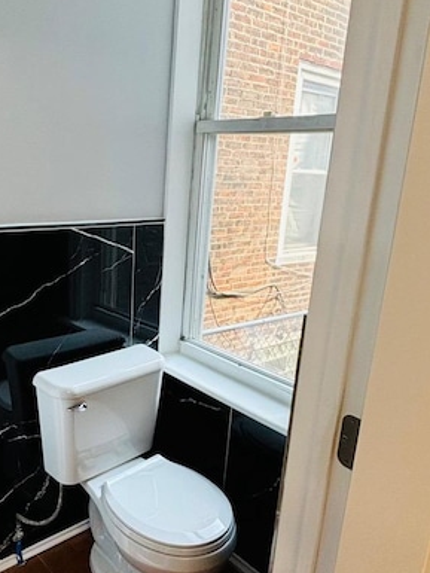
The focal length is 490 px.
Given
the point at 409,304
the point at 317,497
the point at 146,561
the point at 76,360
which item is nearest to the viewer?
the point at 409,304

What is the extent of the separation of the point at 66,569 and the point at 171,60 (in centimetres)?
193

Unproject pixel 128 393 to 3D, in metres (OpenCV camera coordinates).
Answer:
(-0.32, 0.38, 1.71)

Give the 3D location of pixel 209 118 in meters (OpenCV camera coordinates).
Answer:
(-0.04, -0.66, 1.96)

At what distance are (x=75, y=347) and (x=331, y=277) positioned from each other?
1.15 meters

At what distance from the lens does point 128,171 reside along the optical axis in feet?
5.80

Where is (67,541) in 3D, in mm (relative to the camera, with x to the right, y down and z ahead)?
(-598, 1012, 1870)

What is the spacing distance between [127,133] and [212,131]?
0.35 metres

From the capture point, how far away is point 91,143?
1.64 metres

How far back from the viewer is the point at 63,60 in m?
1.51

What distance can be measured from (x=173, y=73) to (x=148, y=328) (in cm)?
98

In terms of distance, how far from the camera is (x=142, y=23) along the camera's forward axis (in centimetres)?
170

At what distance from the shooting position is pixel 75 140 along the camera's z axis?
5.21ft

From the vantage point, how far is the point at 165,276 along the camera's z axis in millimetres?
1995

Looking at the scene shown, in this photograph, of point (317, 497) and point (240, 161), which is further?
point (240, 161)

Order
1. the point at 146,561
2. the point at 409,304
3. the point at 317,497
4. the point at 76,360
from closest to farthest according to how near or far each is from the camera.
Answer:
the point at 409,304
the point at 317,497
the point at 146,561
the point at 76,360

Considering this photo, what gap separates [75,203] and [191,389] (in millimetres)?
821

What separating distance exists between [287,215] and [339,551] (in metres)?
1.37

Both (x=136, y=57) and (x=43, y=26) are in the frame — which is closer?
(x=43, y=26)

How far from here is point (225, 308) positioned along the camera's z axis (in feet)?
6.91

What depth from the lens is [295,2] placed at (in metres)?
1.84

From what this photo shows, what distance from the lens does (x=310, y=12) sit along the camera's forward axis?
71.1 inches

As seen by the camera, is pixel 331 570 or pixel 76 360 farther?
pixel 76 360
